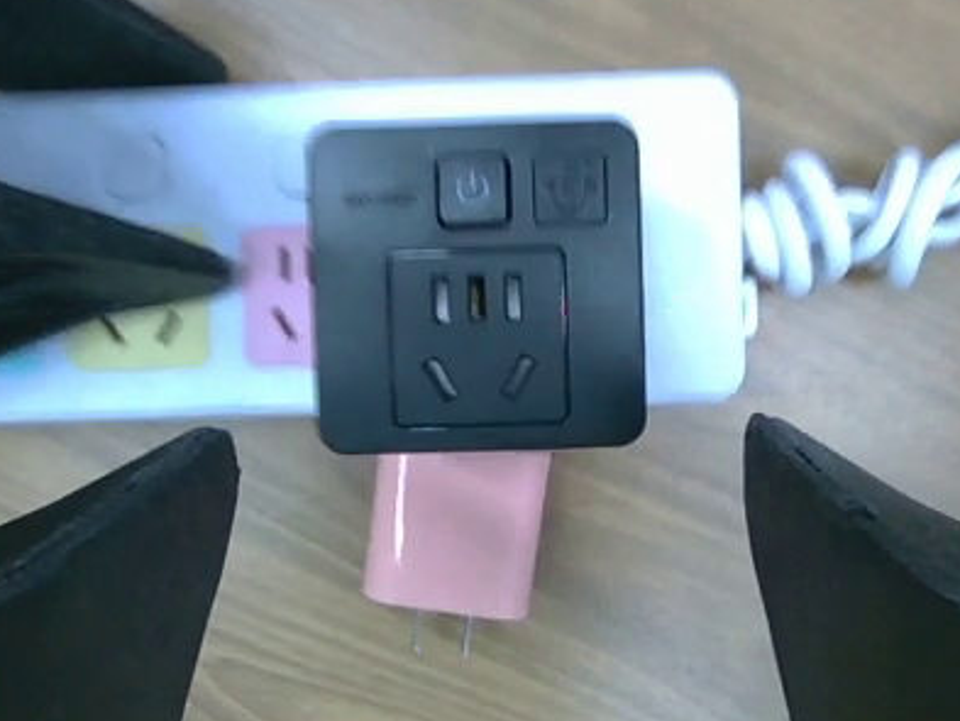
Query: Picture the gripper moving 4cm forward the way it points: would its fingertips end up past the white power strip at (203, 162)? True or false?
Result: false
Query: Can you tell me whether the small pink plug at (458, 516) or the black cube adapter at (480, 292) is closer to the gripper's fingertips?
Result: the black cube adapter
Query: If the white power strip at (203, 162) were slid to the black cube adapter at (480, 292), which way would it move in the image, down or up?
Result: down
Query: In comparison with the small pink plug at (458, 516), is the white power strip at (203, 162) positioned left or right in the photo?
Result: left
